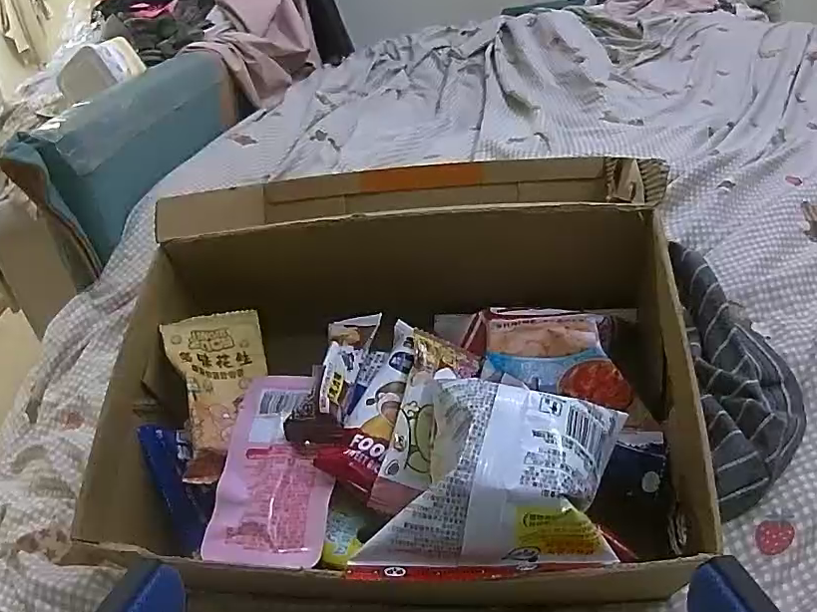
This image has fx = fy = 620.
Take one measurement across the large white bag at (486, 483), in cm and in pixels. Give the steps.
Physical size ~ 7.0 cm
Opposite edges: (480, 567), (494, 383)
Apparent size = sqrt((494 - 480)**2 + (567 - 383)**2) = 185 px
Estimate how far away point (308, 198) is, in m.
0.49
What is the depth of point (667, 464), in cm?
28.1
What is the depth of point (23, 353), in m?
1.60
